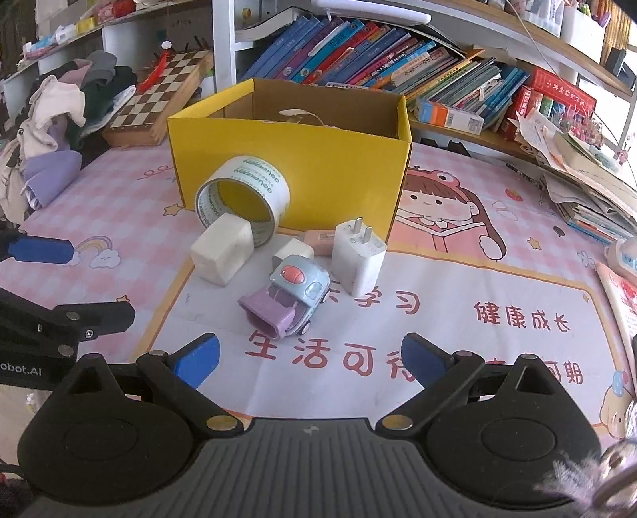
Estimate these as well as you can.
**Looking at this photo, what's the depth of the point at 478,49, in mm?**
Its depth is about 447 mm.

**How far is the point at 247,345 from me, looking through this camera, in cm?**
About 21.7 cm from the camera.

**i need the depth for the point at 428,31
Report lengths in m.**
Close to 0.458 m.

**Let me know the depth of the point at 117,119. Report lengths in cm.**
It's roughly 45.7 cm from the lens.

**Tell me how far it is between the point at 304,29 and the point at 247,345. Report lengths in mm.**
Just about 624 mm.

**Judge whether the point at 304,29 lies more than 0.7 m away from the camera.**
No.

